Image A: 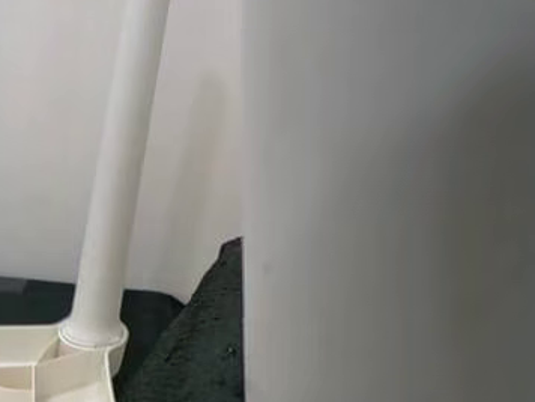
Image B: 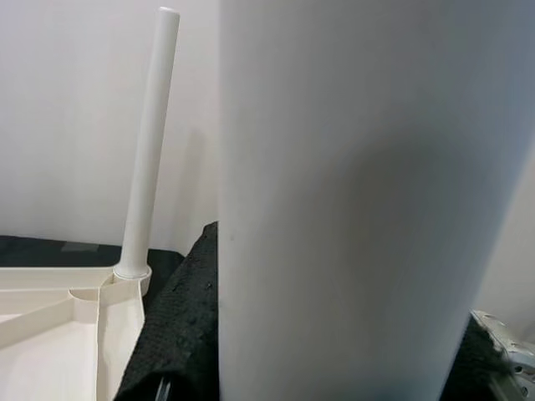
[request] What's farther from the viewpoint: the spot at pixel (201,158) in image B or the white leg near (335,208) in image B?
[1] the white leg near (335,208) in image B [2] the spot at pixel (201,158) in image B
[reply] [2]
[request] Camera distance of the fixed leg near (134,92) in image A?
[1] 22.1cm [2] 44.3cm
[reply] [2]
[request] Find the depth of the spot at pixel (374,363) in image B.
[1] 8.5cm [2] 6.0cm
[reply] [2]
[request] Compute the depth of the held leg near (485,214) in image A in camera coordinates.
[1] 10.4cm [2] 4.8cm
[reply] [2]
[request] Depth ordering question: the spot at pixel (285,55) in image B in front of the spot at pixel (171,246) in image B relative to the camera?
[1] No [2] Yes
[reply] [2]
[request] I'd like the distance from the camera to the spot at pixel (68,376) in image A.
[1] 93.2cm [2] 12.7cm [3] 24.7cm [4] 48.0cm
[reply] [4]
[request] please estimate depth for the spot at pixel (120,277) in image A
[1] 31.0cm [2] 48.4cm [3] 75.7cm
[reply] [2]
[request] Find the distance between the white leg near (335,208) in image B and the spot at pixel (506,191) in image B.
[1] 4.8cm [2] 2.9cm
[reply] [2]
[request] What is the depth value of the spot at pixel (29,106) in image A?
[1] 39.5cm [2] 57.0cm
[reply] [2]
